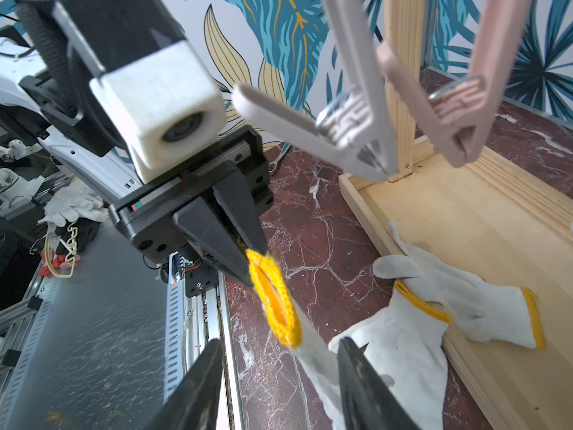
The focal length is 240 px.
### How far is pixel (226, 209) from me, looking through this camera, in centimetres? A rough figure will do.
14

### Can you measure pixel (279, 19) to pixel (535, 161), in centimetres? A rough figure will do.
59

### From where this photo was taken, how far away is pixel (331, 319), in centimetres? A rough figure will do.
39

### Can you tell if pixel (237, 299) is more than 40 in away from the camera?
no

